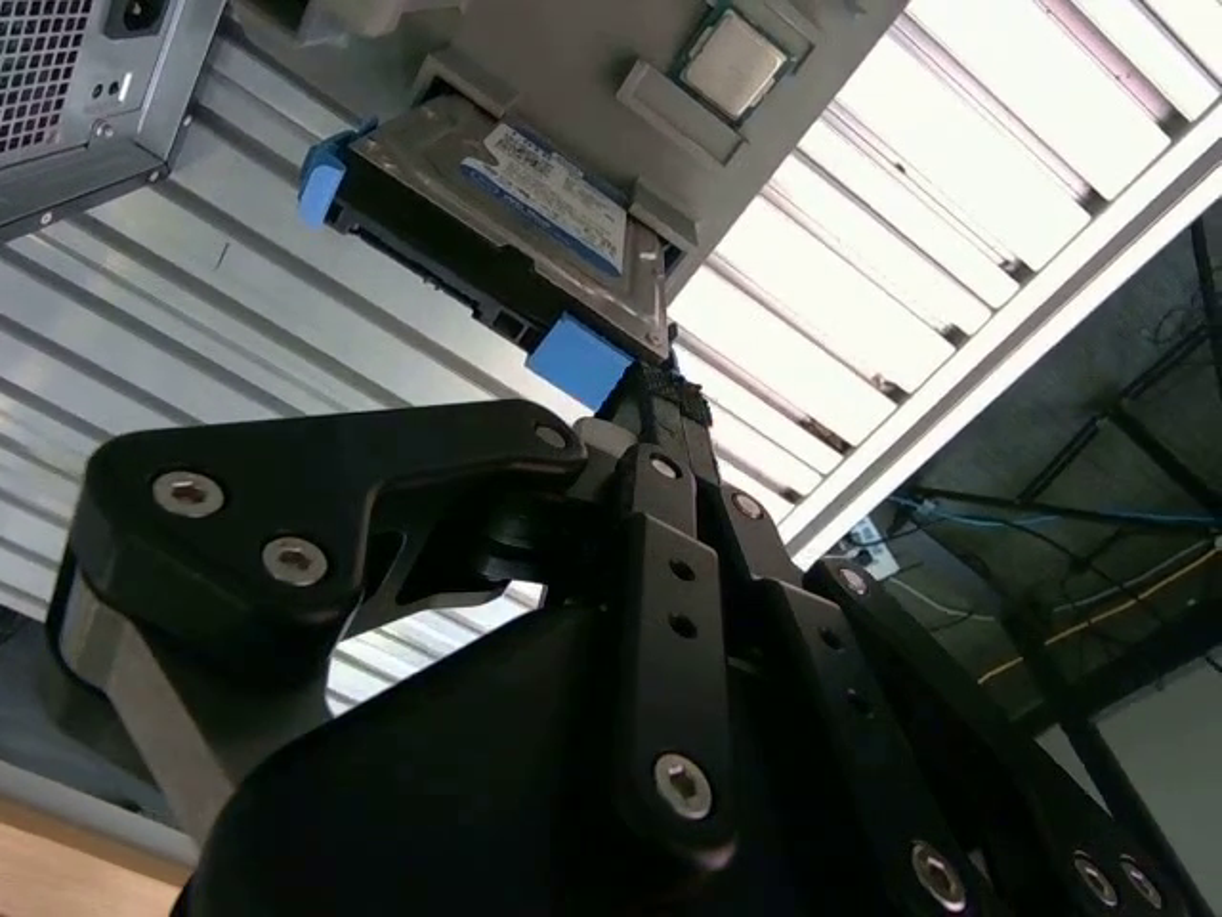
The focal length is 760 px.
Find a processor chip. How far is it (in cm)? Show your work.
Location: (732, 67)
Endpoints: (701, 40), (766, 92)
Apparent size = sqrt((766 - 701)^2 + (92 - 40)^2) = 83 px
True size ≈ 3.3 cm
Distance from the camera = focal length * true size / apparent size = 760 * 3.3 / 83 = 30.2 cm
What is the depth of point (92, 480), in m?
0.070
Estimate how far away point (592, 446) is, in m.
0.126
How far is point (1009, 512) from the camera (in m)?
1.303
